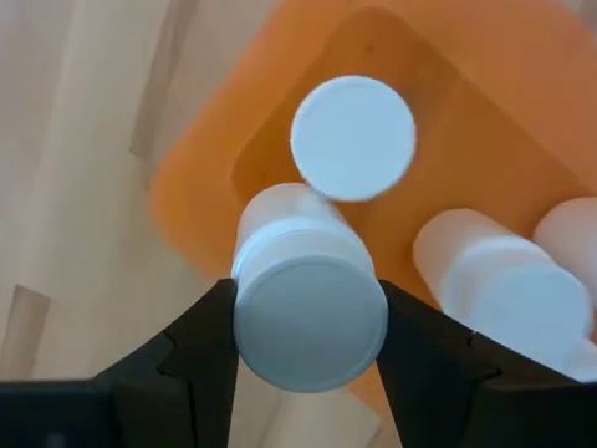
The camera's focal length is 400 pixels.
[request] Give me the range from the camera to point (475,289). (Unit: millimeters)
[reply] 136
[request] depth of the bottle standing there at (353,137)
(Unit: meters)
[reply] 0.119
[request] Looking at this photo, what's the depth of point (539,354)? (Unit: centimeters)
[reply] 13.3
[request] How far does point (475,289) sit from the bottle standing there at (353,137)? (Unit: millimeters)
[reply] 65
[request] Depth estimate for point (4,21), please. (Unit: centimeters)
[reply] 18.7
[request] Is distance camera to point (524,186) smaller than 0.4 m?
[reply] yep
